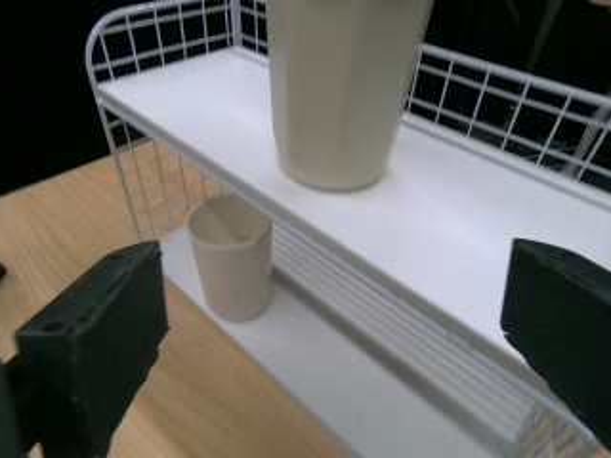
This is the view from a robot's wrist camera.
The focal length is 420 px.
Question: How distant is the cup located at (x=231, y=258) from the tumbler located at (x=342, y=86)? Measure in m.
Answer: 0.172 m

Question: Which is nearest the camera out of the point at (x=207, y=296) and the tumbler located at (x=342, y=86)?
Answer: the tumbler located at (x=342, y=86)

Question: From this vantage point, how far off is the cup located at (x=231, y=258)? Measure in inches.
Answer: 13.0 in

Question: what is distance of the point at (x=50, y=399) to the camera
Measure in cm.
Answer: 6.0 cm

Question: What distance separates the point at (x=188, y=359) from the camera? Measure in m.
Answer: 0.373 m

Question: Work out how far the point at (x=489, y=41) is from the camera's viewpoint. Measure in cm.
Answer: 187.8 cm

